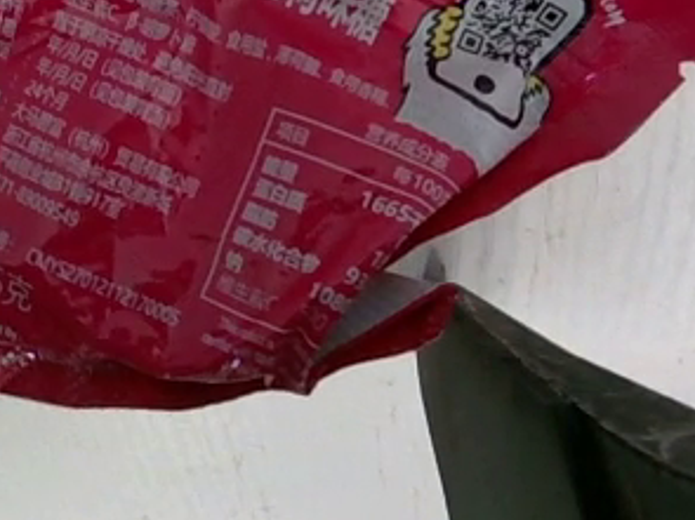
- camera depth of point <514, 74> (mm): 113
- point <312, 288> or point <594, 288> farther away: point <594, 288>
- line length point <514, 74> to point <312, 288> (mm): 36
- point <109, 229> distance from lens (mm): 114
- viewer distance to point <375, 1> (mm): 106
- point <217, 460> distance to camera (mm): 181
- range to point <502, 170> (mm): 121
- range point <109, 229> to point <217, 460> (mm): 79
